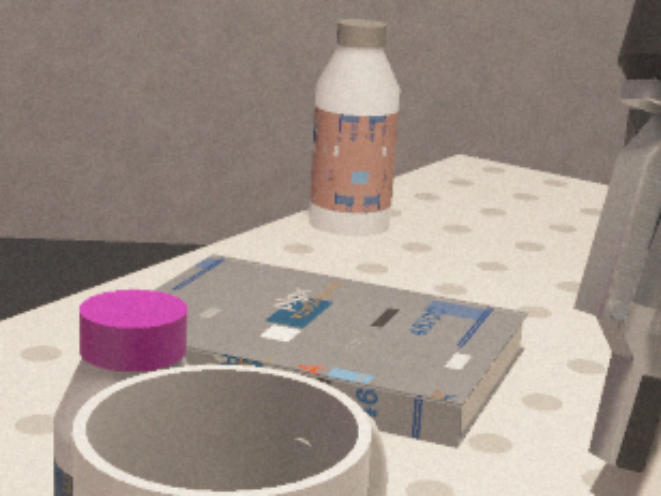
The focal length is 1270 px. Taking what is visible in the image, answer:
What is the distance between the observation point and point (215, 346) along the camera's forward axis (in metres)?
0.569

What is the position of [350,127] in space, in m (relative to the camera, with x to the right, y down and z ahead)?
(0.013, -0.073, 0.776)

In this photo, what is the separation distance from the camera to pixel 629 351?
321 mm

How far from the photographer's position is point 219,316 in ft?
1.978

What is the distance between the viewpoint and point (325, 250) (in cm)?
76.9

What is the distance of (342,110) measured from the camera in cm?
77.4

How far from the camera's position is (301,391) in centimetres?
33.3

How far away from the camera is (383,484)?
36.8 cm

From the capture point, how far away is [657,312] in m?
0.320

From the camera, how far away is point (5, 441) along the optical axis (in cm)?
51.8
